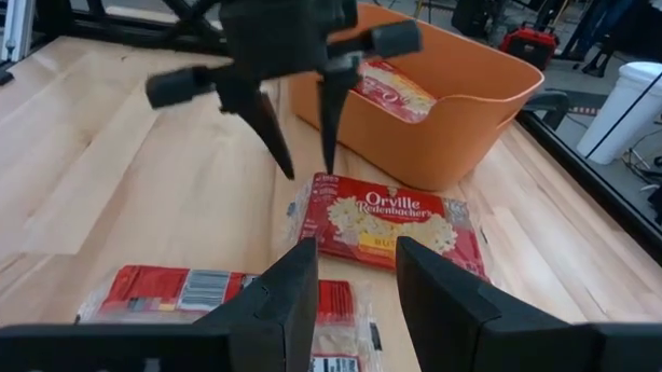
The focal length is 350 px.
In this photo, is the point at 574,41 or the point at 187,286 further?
the point at 574,41

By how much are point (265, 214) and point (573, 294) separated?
0.915 ft

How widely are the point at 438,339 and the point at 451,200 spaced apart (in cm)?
29.6

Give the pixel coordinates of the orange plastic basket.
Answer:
(449, 96)

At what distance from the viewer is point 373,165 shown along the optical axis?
0.40 metres

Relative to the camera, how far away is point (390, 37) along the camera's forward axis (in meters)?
0.22

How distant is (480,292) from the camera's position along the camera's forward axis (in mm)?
69

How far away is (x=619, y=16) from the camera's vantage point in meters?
3.64

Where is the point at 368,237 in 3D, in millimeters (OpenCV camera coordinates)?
(31, 43, 291)

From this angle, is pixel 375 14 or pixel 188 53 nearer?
pixel 375 14

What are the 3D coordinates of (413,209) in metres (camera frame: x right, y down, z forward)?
(0.078, 0.022, 0.329)

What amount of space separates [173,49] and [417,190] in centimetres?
44.4

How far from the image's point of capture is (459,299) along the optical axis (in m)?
0.07

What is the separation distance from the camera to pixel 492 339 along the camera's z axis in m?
0.06

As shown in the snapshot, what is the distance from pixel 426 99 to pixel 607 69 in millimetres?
4853

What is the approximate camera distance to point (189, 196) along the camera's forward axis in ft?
1.02

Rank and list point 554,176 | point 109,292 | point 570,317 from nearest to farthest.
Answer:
point 109,292
point 570,317
point 554,176

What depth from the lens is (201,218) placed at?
11.58 inches
